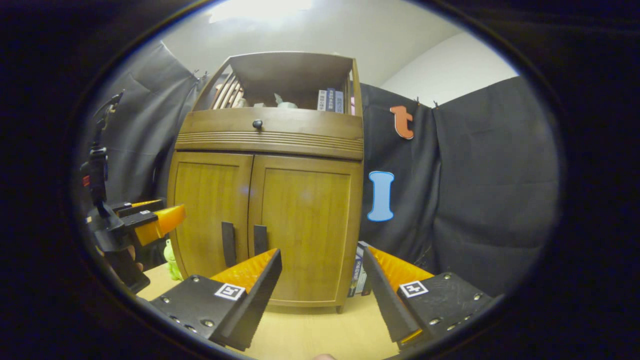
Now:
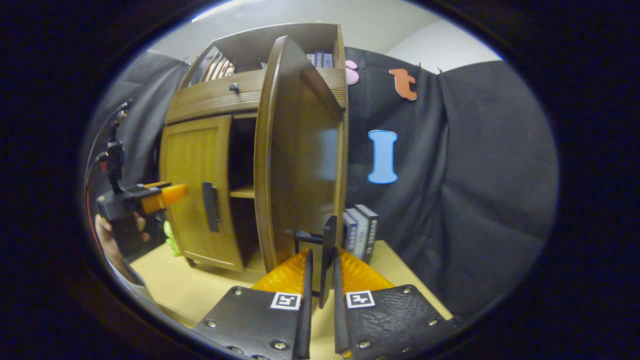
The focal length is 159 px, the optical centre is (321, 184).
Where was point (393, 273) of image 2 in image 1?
hidden
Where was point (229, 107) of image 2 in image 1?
[250, 146]
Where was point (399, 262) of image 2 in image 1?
hidden
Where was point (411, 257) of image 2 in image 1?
hidden
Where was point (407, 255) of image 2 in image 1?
hidden
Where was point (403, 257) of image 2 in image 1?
hidden
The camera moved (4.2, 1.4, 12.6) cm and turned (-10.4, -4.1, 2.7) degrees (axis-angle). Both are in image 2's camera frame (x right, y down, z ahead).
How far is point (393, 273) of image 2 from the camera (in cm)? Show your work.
Same point in image 1: hidden, so can't triangulate
Estimated depth ≈ 49.1 cm
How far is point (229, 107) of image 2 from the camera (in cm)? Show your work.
Same point in image 1: (250, 146)
Lens distortion: too large to triangulate
Estimated depth ≈ 29.3 cm
